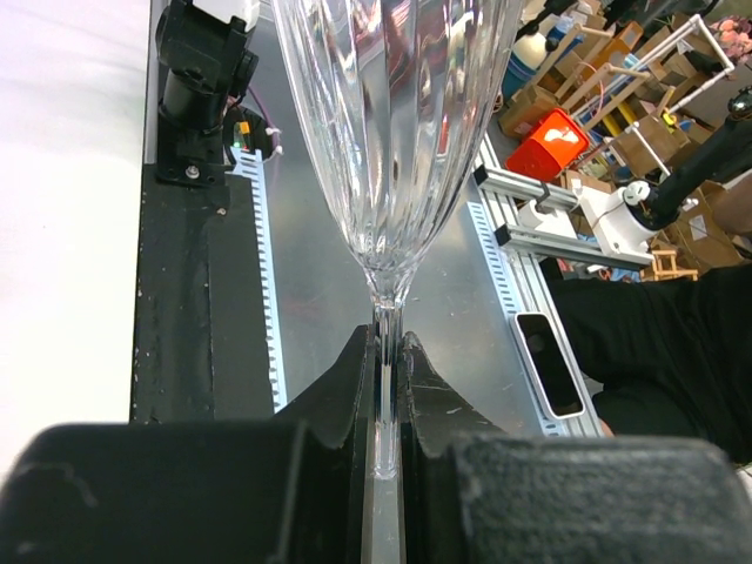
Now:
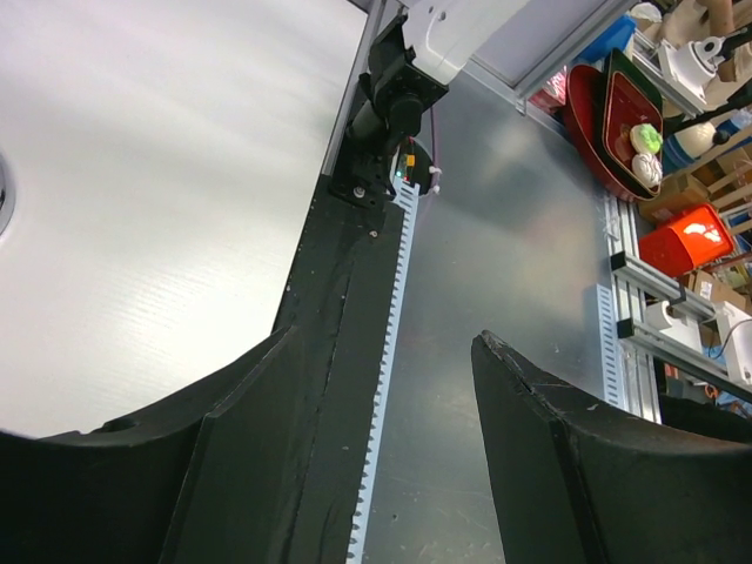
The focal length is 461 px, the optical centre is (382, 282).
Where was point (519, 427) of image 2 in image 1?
on the gripper
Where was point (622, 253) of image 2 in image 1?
[482, 166]
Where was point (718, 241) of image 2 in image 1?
[576, 140]
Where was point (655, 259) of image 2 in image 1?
[526, 170]
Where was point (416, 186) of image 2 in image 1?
[257, 152]
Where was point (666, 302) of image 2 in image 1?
[534, 201]
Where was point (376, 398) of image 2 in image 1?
[272, 375]
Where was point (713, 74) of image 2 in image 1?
out of view
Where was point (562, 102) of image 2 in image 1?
hidden
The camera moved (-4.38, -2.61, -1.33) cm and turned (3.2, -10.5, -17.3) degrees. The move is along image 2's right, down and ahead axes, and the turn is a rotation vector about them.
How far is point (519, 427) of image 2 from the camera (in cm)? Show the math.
Match in image 1: it moves with the camera, so can't triangulate
Estimated depth ~ 9.5 cm
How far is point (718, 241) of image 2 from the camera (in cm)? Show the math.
Match in image 1: (576, 140)
Lens distortion: small
With the camera's turn undone = (576, 140) rotated by (-3.2, 10.5, 17.3) degrees = (715, 237)
Disparity in y = 237 - 241 = -4 px, too small to triangulate
Estimated depth ~ 225.7 cm
